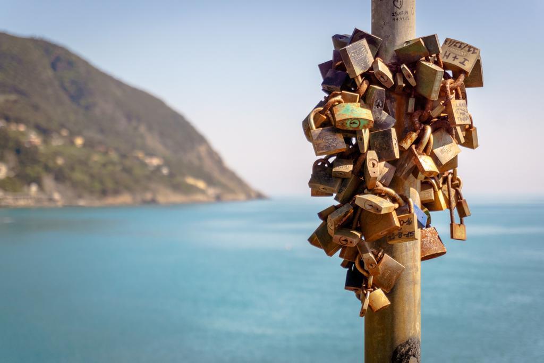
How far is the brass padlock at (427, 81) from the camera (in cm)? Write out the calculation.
Endpoints: (429, 62), (429, 100)
True span ≈ 13.8 cm
Apparent span = 100 − 62 = 38 px
Focal length ≈ 530 px
Distance = focal length × true span ÷ apparent span = 530 × 13.8 ÷ 38 = 192.5 cm
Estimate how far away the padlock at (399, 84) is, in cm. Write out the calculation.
Endpoints: (399, 72), (399, 93)
True span ≈ 7.7 cm
Apparent span = 93 − 72 = 21 px
Distance = focal length × true span ÷ apparent span = 530 × 7.7 ÷ 21 = 194.3 cm
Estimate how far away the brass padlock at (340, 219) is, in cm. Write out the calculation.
Endpoints: (350, 203), (327, 229)
True span ≈ 12.9 cm
Apparent span = √((350 − 327)² + (229 − 203)²) = 35 px
Distance = focal length × true span ÷ apparent span = 530 × 12.9 ÷ 35 = 195.3 cm
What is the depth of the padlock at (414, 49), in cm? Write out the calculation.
Endpoints: (396, 57), (425, 45)
True span ≈ 11.4 cm
Apparent span = √((425 − 396)² + (57 − 45)²) = 31 px
Distance = focal length × true span ÷ apparent span = 530 × 11.4 ÷ 31 = 194.9 cm
